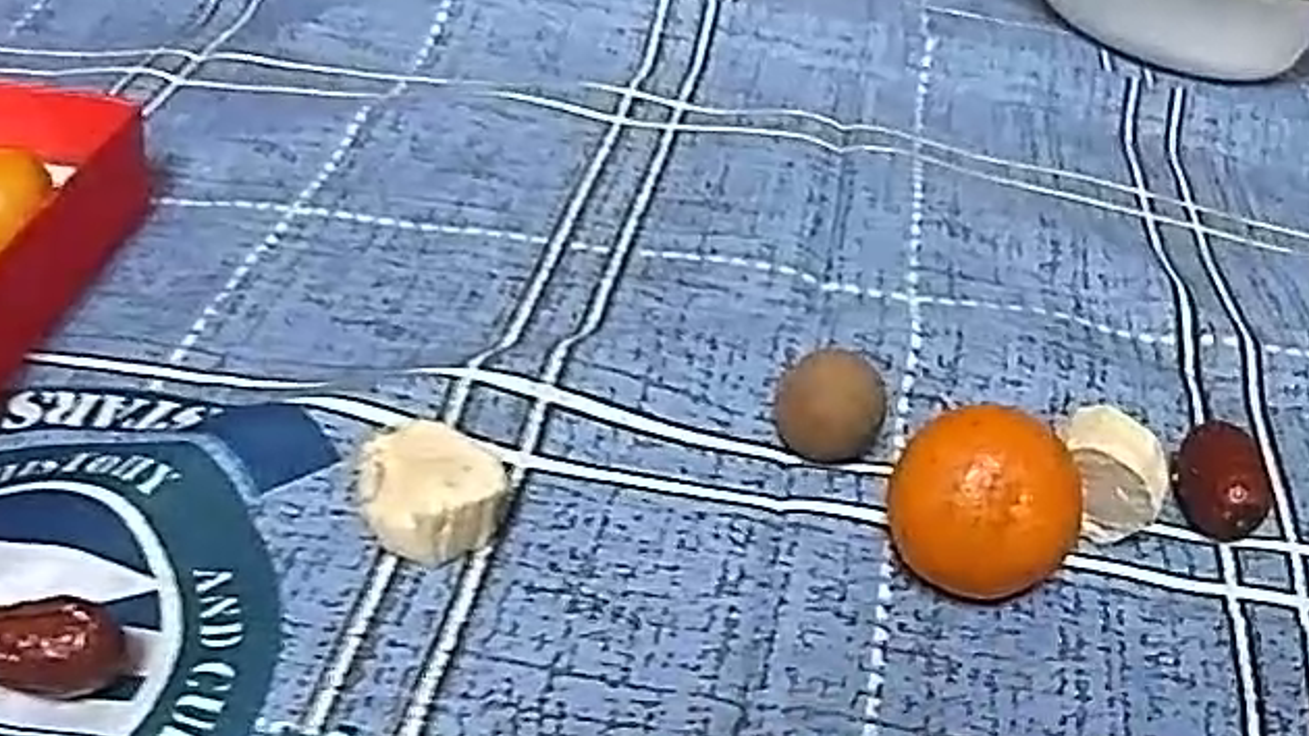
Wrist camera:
Q1. To wedge a folded napkin into the gap between the date and the pale chunk, which side of the pale chunk should it go against, from the camera's view: left or right?
A1. right

Q2. If the photo were cut vertically halfway between the pale chunk and the brown ball, would the brown ball be on the right or left piece?
A2. right

Q3. If the robot kept only the right half of the image, would the date still be visible?
A3. yes

